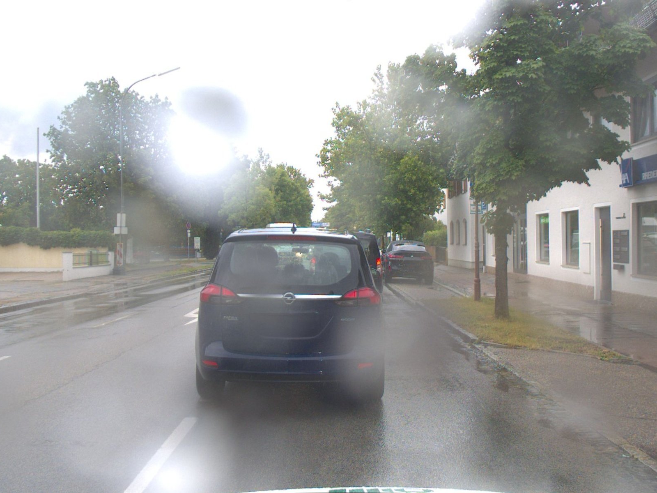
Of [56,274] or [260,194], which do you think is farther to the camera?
[260,194]

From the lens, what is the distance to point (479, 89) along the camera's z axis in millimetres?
11492

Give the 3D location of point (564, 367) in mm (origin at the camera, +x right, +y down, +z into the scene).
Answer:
(2903, 1418, 8077)

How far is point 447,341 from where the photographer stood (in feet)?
34.3

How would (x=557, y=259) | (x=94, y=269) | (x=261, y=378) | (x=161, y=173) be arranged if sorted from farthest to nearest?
(x=161, y=173) > (x=94, y=269) > (x=557, y=259) > (x=261, y=378)

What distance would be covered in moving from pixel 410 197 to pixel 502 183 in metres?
26.5

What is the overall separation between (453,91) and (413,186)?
24.5 m

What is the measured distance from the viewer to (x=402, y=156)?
38052 mm

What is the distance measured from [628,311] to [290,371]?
37.0 ft

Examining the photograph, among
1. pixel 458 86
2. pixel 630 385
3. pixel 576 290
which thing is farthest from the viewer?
pixel 576 290

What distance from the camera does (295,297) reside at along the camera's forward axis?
5519mm

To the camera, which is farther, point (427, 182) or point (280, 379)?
point (427, 182)

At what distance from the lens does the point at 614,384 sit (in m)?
7.14

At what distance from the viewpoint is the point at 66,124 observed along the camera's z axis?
134 ft

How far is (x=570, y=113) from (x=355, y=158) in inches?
1087

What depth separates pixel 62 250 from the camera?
33.7m

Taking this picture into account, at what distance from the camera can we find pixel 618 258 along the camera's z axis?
1611 centimetres

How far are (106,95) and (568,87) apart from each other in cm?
3466

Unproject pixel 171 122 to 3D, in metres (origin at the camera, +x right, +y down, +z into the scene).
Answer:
(-9.65, -7.27, 40.93)

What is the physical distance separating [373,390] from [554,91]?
288 inches

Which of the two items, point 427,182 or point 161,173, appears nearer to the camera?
point 427,182

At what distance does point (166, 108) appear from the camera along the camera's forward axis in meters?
41.6

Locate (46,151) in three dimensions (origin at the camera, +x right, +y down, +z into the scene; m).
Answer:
(-17.37, -5.58, 41.35)
